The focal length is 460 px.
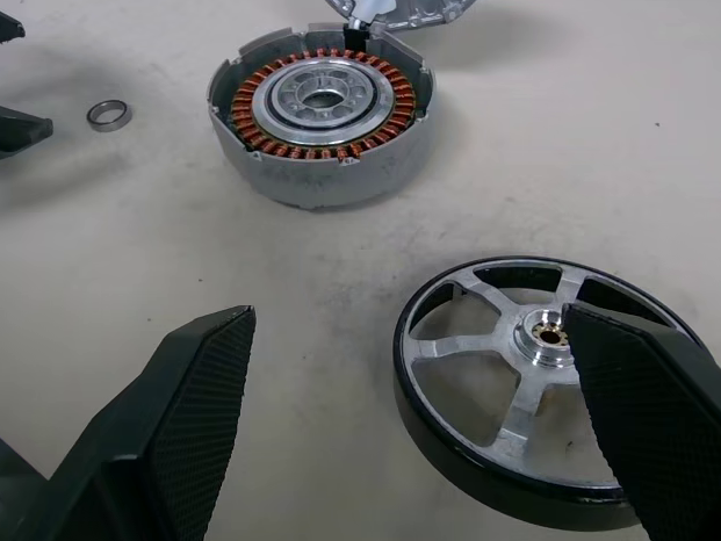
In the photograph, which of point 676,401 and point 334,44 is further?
point 334,44

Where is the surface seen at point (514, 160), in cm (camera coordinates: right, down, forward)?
(6.6, -4.7, 19.6)

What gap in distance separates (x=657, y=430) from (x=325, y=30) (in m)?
0.204

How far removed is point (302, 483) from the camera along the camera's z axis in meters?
0.121

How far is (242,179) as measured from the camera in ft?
0.644

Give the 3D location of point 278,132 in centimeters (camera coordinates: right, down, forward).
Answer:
(-3.2, -5.4, 17.9)

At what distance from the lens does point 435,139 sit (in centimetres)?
20.5

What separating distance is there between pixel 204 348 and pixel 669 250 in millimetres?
168

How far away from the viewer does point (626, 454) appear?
0.077m

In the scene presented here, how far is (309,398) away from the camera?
0.455 ft

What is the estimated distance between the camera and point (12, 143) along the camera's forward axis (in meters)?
0.188

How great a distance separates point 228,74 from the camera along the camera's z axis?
19.6 centimetres

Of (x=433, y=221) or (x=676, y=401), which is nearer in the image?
(x=676, y=401)

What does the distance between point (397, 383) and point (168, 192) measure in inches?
5.22

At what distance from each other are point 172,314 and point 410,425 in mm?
93

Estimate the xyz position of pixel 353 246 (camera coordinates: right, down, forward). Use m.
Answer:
(-0.002, -0.009, 0.174)

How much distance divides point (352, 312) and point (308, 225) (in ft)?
0.142

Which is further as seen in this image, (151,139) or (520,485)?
(151,139)

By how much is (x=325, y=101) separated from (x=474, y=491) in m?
0.156

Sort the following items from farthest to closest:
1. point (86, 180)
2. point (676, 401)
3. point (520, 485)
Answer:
point (86, 180) → point (520, 485) → point (676, 401)

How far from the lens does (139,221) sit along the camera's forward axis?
184mm

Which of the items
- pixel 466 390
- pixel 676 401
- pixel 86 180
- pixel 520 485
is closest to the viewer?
pixel 676 401

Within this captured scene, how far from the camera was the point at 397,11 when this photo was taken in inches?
7.89
